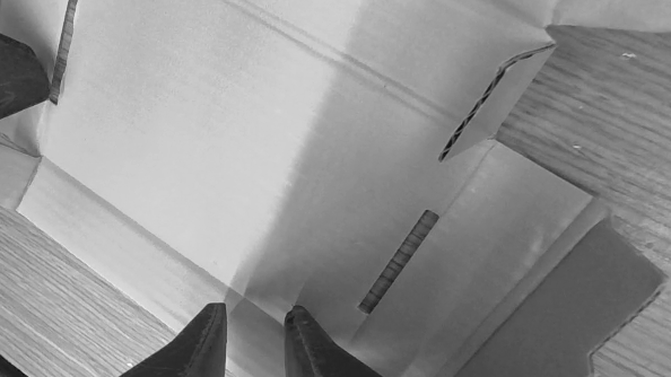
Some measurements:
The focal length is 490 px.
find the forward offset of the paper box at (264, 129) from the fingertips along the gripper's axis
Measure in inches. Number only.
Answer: 1.2
